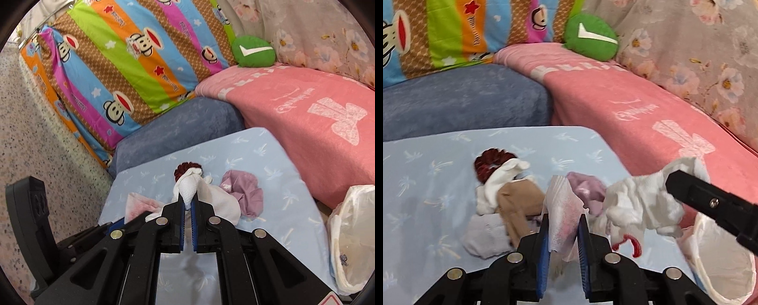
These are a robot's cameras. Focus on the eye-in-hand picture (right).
Input: If you measured straight from the light blue cushion at (399, 216) to the pink-and-white crumpled wrapper at (561, 213) with a ruler, what would you get, in mm?
Output: Around 306 mm.
Input: The white sock at (500, 181): more than 100 mm from the lens or not? Write 1 for yes and 0 for no.
Output: 1
Input: distance from camera to the pale grey pouch at (487, 236), in mm?
Output: Around 222 mm.
Input: which is deeper the blue-grey cushion at (448, 109) or the tan cloth at (519, 207)
Output: The blue-grey cushion.
Input: is the dark red scrunchie at (492, 163) further away than 800 mm from cam
Write 1 for yes and 0 for no.
Output: 0
Input: At what distance from the camera does the light blue cushion at (399, 216) appear, in mm?
Output: Around 226 mm.
Input: Work out whether the pink-and-white crumpled wrapper at (561, 213) or the white trash bag at (720, 262) is the more distant one.
Output: The white trash bag.
